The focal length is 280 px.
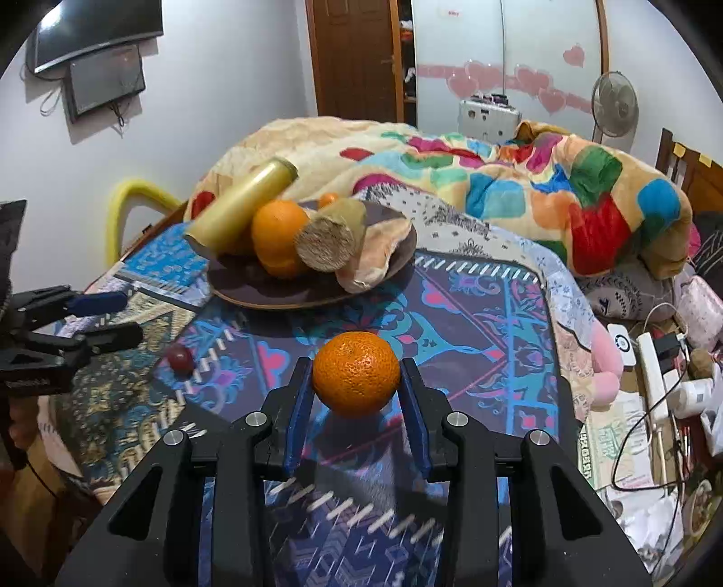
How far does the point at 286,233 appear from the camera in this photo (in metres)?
0.190

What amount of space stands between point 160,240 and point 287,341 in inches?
12.66

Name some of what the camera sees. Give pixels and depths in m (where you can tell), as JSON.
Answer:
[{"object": "patterned cloth", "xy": [473, 316], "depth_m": 0.188}, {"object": "power strip", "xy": [650, 361]}, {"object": "small orange", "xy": [355, 374], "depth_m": 0.103}]

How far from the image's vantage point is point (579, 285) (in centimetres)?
40.1

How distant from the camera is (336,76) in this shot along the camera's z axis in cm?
199.8

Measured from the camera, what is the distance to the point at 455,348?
170mm

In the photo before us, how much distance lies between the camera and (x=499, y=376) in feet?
0.490

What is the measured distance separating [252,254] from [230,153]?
2.066ft

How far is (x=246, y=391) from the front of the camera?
0.511 feet

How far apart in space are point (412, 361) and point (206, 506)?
12.9 centimetres

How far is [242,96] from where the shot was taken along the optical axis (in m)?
1.453

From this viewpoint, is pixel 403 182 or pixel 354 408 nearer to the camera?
pixel 354 408

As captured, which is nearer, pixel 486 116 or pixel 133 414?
pixel 133 414

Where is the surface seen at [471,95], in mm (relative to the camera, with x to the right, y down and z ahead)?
(726, -1246, 1256)

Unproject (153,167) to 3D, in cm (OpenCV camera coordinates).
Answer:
(-99.8, -66.5, 102.0)

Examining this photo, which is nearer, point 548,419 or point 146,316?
point 548,419

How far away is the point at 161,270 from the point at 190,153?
4.613 feet

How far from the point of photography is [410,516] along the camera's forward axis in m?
0.099
